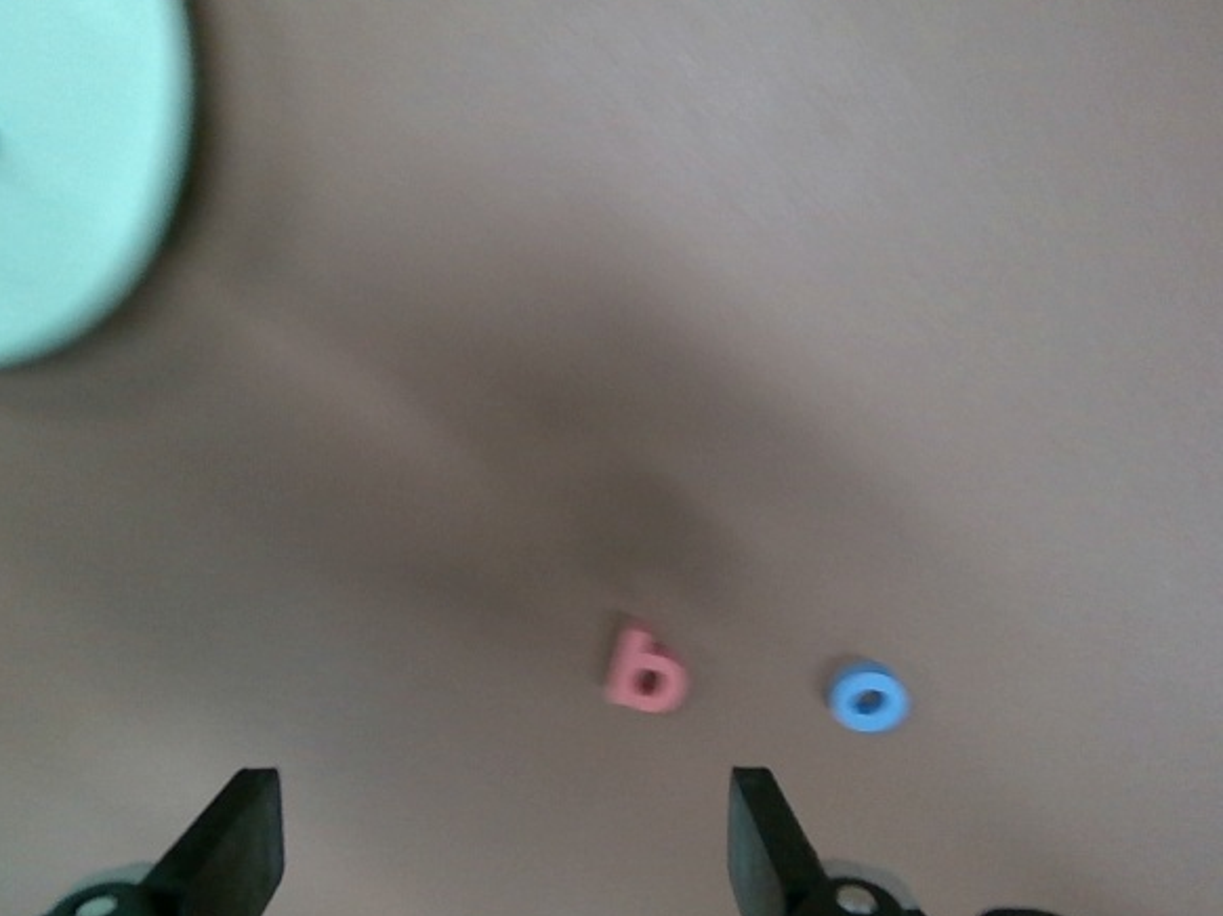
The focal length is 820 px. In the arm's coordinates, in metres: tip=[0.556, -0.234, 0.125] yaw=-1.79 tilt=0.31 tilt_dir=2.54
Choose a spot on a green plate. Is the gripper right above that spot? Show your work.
Green plate: at (34, 85)
Spot straight below the gripper: (570, 522)
Gap right in the picture ≈ -0.165 m
Gap up in the picture ≈ 0.144 m
Picture right, in the arm's axes = (cos(yaw), sin(yaw)) = (cos(-1.79), sin(-1.79)) = (-0.217, -0.976)
Picture up, in the arm's axes = (-sin(yaw), cos(yaw)) = (0.976, -0.217)
Move = gap right × picture right + gap up × picture up = -0.165 × (-0.217, -0.976) + 0.144 × (0.976, -0.217) = (0.176, 0.130) m
New position = tip + move = (0.556, -0.234) + (0.176, 0.130) = (0.732, -0.104) m
Distance to move = √(0.176² + 0.130²) = 0.219 m
Lined up (within 0.02 m)? 0.219 ≥ 0.02, so no
